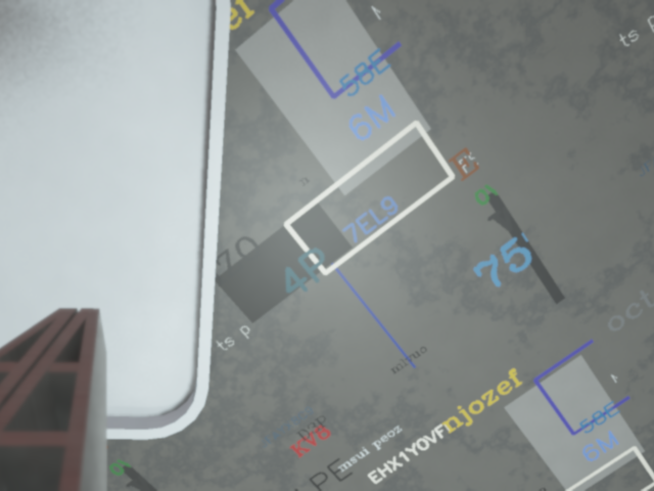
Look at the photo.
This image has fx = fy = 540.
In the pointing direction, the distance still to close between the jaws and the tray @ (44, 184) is 0.146 m.
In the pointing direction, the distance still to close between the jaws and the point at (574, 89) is 0.177 m.
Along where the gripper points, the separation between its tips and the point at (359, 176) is 0.162 m.
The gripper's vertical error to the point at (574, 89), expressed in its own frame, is 0.009 m up.
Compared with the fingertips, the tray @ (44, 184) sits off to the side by 0.067 m left.
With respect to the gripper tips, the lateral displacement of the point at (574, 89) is 0.166 m right.
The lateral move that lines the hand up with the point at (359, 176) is 0.071 m right.
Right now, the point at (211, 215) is 0.145 m from the gripper tips.
